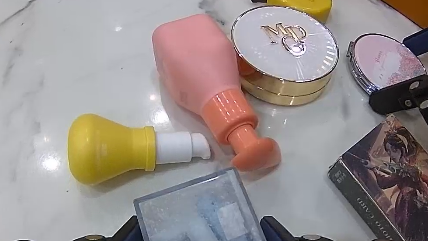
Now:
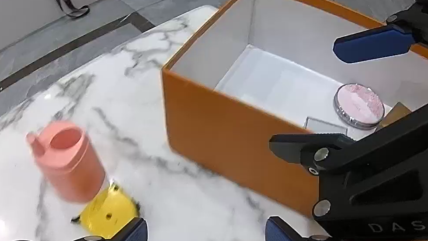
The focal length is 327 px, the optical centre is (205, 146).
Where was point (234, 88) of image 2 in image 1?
out of view
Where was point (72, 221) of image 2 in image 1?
out of view
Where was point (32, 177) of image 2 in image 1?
out of view
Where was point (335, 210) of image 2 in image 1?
on the gripper
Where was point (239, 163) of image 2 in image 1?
out of view
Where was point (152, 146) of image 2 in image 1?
out of view
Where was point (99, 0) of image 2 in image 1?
out of view
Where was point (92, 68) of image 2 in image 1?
out of view
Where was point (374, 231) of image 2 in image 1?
on the gripper
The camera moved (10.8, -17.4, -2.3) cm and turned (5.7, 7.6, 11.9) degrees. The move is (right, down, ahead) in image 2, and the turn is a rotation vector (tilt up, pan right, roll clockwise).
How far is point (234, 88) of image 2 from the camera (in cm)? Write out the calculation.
Match in image 1: out of view, so can't triangulate
Depth by eye ≈ 39.7 cm
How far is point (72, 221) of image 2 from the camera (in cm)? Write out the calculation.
Match in image 1: out of view, so can't triangulate
Depth by eye ≈ 29.4 cm
